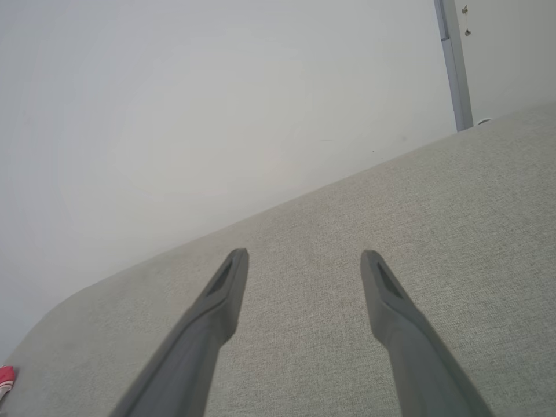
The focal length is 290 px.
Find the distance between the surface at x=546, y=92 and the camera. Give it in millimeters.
542
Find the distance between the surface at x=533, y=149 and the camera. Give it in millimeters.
284
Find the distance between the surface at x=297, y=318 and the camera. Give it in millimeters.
254
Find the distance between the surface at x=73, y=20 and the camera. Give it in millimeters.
506
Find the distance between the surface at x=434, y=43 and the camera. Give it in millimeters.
476
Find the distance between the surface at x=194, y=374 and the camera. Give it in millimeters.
69
